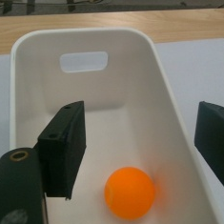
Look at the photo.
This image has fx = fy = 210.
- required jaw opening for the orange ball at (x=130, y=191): 0.042 meters
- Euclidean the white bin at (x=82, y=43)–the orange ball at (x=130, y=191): 0.125 meters
